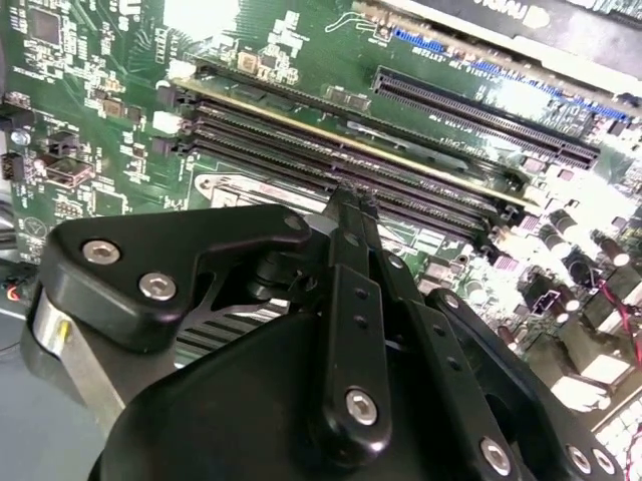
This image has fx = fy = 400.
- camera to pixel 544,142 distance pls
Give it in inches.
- roughly 5.9 inches
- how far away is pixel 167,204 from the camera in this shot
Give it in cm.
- roughly 19.2 centimetres
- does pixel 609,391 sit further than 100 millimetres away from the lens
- yes
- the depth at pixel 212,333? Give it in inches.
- roughly 8.9 inches
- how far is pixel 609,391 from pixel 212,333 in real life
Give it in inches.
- roughly 7.9 inches
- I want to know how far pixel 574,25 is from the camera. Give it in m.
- roughly 0.080 metres
